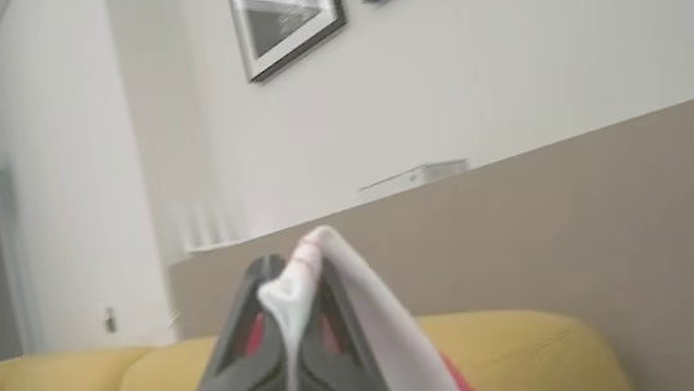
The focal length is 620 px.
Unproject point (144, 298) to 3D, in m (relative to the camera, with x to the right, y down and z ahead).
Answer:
(-0.661, 0.338, 1.966)

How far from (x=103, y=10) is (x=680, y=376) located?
1.87m

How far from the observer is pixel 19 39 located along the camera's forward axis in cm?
265.6

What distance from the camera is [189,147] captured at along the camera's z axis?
6.624ft

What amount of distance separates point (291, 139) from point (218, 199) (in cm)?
41.7

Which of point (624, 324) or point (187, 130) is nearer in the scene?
point (624, 324)

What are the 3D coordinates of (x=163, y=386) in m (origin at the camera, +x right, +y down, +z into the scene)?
(-0.392, 0.409, 1.281)

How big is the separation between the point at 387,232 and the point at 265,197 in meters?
0.81

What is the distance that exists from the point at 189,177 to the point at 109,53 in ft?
1.54

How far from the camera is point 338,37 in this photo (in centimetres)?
158.3

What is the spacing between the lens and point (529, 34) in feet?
3.92

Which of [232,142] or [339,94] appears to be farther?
[232,142]

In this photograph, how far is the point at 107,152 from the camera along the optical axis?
2.06 meters

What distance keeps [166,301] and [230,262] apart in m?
0.41

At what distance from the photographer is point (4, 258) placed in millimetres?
3279

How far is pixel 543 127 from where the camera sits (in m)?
1.19

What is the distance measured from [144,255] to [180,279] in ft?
0.71

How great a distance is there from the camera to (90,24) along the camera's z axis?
2057 millimetres

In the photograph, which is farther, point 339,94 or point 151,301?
point 151,301

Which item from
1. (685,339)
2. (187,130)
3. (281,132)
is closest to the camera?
(685,339)

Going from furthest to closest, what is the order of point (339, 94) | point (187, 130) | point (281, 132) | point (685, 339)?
point (187, 130) → point (281, 132) → point (339, 94) → point (685, 339)

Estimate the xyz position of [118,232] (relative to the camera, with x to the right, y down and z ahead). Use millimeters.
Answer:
(-781, 128, 2066)

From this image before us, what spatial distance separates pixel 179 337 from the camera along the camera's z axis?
1831mm
